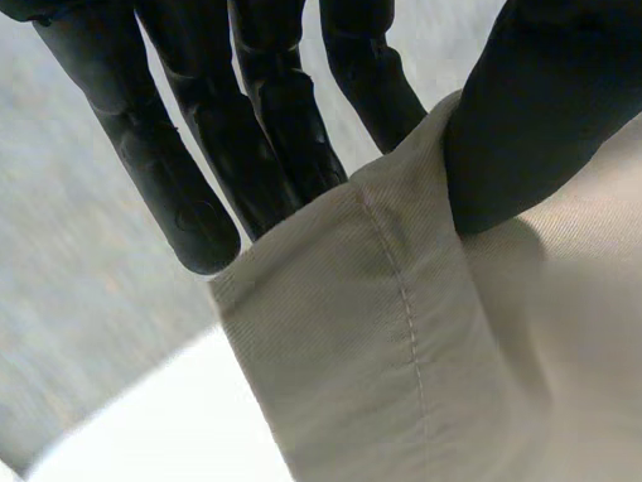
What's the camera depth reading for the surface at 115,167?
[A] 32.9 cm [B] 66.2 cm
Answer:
[B]
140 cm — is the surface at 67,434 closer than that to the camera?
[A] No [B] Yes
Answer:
[B]
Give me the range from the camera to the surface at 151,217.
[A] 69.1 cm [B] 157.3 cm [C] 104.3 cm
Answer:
[A]
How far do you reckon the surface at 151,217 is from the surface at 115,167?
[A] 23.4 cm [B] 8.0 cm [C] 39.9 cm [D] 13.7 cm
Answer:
[B]
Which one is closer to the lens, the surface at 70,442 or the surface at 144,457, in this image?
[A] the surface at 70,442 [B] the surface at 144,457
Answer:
[B]
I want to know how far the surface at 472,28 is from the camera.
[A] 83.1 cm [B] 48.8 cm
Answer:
[A]
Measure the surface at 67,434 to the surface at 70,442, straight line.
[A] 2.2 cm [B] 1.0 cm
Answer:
[A]
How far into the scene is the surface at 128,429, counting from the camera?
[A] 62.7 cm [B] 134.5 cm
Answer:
[A]
